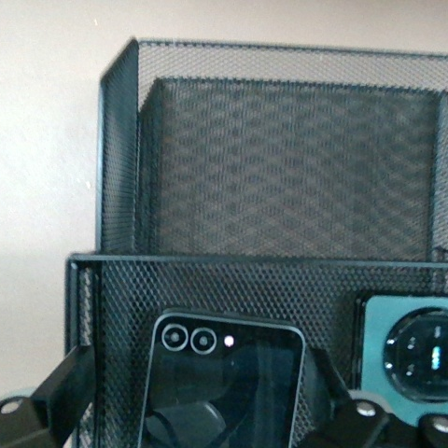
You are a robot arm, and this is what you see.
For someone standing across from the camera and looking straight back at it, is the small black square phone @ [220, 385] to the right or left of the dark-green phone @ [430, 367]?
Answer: right
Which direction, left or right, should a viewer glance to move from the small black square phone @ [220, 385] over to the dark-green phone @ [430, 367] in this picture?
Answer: right
